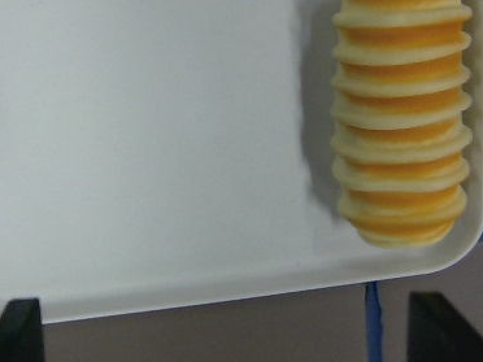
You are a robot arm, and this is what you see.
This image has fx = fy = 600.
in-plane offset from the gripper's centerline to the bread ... right 3.7in; up 1.6in
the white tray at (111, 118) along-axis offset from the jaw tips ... 6.8in
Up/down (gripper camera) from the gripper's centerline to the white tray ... up
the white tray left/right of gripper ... left
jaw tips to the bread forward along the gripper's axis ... 5.1in
